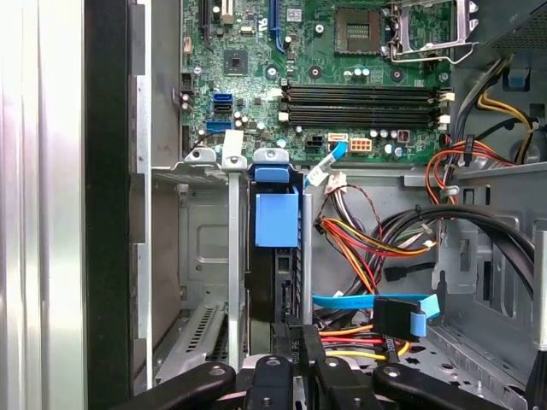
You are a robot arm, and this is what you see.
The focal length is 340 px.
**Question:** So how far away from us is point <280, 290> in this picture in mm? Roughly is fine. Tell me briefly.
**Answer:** Point <280, 290> lies at roughly 176 mm from the camera.

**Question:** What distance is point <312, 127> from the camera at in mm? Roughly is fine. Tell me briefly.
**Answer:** The distance from the camera to point <312, 127> is 312 mm.

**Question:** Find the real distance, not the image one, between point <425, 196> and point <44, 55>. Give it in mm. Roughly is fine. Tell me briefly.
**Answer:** The real-world distance between point <425, 196> and point <44, 55> is approximately 393 mm.

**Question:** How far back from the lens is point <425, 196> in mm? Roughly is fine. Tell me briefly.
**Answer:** From the viewpoint of this photo, point <425, 196> is 332 mm away.

